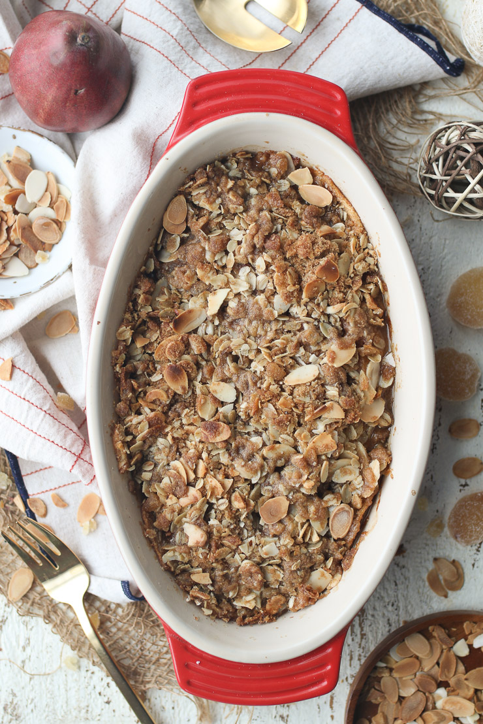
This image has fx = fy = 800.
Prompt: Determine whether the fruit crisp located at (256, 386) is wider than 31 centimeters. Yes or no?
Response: No

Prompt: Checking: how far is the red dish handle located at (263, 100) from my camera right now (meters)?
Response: 0.411 meters

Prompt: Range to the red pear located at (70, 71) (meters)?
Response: 0.427 meters

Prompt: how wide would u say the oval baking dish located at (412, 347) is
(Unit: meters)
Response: 0.176 meters

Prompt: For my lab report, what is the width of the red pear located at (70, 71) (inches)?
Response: 2.7 inches

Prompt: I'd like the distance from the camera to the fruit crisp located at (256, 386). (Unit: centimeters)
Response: 42.2 centimeters

